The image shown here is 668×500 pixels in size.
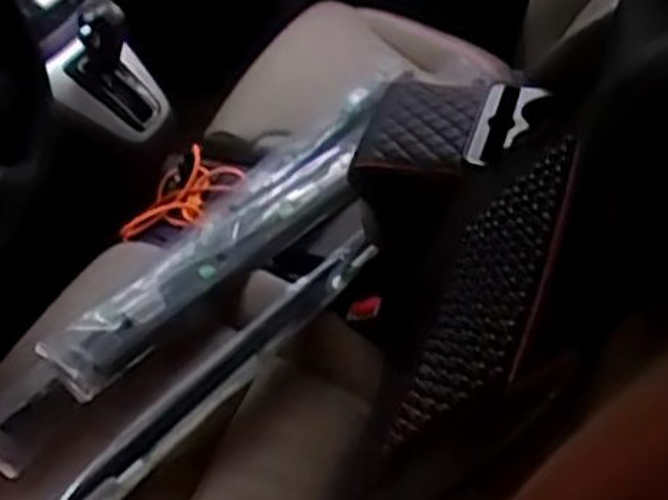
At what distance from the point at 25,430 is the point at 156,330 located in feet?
0.555

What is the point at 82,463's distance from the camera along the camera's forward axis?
0.848 meters

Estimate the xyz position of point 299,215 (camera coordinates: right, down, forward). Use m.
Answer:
(-0.045, -0.046, 1.143)

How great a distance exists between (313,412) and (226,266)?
202 millimetres

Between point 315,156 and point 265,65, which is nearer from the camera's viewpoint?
point 315,156

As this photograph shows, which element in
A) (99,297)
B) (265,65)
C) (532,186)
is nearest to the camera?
(532,186)

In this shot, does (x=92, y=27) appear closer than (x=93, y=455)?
No

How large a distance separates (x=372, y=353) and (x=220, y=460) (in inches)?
8.47

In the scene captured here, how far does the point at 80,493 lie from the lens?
83.5cm

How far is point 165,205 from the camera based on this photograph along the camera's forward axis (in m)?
1.154

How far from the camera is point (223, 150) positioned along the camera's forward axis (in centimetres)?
128.7

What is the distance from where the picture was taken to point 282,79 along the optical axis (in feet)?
4.459

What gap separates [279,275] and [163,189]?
0.259 meters

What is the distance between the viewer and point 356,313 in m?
1.057

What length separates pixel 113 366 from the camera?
2.973 ft

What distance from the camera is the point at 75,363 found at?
89.2 centimetres

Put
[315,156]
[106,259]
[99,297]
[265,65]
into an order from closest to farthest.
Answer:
1. [99,297]
2. [106,259]
3. [315,156]
4. [265,65]

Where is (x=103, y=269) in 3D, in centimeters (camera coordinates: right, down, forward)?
(-26.9, 2.3, 102.2)

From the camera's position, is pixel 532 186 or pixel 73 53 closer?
pixel 532 186

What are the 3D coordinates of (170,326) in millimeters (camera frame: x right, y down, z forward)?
(-182, 85, 973)

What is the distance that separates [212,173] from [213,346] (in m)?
0.297

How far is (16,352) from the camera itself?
2.915ft

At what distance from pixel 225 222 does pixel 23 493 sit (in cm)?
41.5
